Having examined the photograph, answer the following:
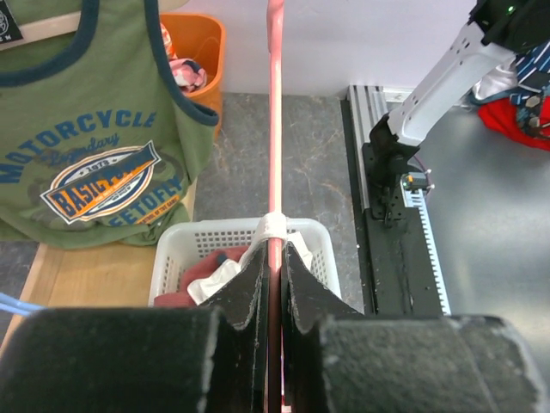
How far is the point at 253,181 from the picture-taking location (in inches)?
27.98

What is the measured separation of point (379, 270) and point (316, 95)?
48.3cm

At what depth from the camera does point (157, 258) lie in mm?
498

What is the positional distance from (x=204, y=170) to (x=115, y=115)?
0.276 m

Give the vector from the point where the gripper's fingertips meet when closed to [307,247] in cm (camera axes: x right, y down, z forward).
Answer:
(4.6, 4.7, 40.6)

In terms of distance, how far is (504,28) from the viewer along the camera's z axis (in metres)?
0.410

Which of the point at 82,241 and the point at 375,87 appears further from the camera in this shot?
the point at 375,87

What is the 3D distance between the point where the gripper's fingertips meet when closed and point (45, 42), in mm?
379

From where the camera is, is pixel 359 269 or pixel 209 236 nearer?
pixel 209 236

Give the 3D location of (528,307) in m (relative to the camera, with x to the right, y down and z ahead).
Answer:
(0.440, 0.177, 0.589)

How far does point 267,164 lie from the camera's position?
2.418ft

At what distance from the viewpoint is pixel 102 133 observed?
46.3 cm

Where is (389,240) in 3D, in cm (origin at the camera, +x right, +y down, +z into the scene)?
(21.1, 6.3, 64.8)

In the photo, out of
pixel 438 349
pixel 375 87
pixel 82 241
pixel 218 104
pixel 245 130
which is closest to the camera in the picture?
pixel 438 349

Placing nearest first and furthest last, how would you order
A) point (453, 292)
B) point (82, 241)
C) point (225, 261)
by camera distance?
point (225, 261) < point (82, 241) < point (453, 292)

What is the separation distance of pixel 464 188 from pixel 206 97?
22.36 inches

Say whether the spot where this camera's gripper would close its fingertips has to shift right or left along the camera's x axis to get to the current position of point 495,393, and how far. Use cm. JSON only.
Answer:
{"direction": "right", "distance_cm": 2.1}

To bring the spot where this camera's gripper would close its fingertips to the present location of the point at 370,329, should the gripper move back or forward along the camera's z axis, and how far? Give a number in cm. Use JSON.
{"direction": "back", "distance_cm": 11.6}

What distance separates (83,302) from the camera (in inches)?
21.90

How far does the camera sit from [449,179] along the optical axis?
2.413 feet

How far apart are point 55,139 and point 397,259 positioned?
0.578 m

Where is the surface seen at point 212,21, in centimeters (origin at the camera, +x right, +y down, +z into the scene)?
(-14.6, -40.4, 72.5)

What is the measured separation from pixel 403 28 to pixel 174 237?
0.679 metres

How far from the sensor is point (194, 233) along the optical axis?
534 mm

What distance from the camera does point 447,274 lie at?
2.017ft

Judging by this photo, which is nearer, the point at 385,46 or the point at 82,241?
the point at 82,241

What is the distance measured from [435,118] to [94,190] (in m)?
0.564
